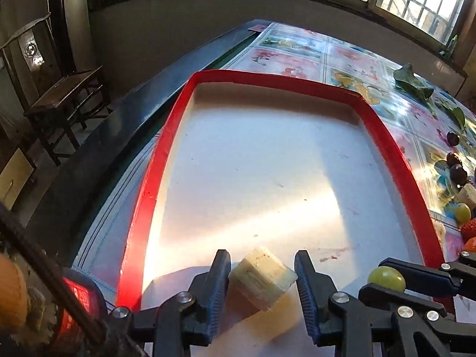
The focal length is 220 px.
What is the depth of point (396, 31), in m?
0.779
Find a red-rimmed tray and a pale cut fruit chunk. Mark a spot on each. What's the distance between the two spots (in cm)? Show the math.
Red-rimmed tray: pixel (147, 186), depth: about 12.0 cm
Pale cut fruit chunk: pixel (263, 277), depth: about 10.2 cm
Difference in the image plane: about 8.3 cm
Depth difference = 12.0 - 10.2 = 1.8 cm
Straight-line distance = sqrt(difference in the image plane^2 + depth difference^2) = sqrt(8.3^2 + 1.8^2) = 8.5 cm
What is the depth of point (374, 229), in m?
0.153
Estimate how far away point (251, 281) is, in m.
0.104
